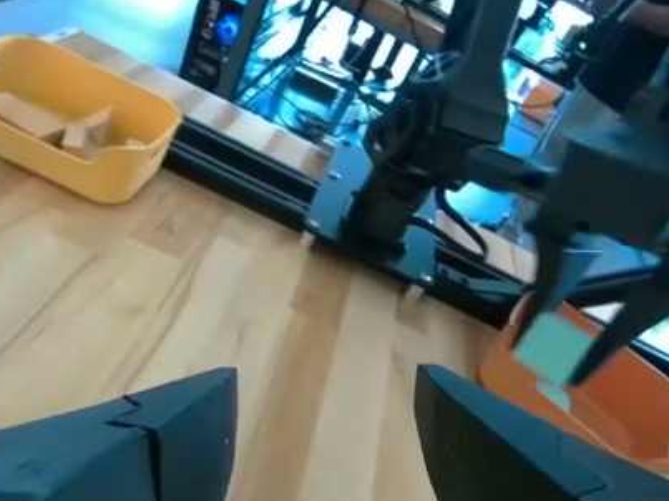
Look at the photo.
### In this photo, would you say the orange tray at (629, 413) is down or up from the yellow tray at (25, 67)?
down

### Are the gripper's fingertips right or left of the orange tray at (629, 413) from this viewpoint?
left

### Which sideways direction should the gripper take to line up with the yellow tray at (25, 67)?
left

